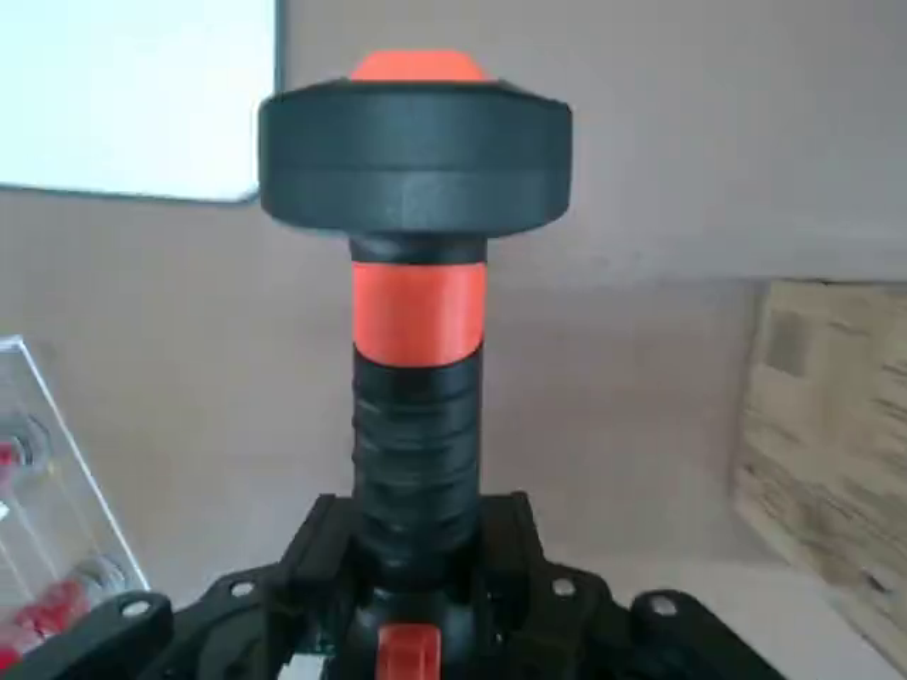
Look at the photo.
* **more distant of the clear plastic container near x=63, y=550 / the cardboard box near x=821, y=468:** the clear plastic container
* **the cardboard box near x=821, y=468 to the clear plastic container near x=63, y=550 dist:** 24 inches
